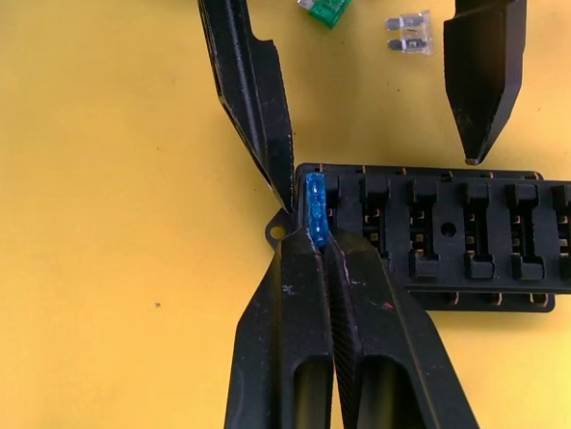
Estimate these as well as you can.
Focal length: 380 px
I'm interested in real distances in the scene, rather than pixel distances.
Going straight from pixel 168,141 to pixel 526,258 covers 13.4 cm.
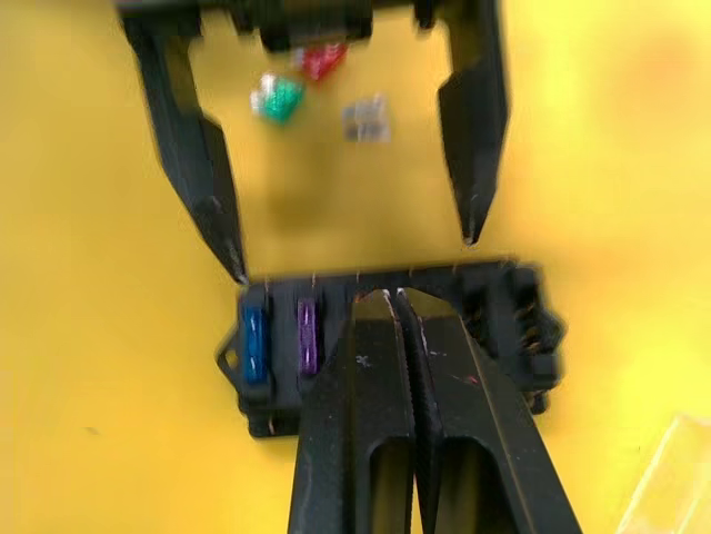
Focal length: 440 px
Going straight from pixel 369,138 to pixel 309,83 covers 3.6 cm.
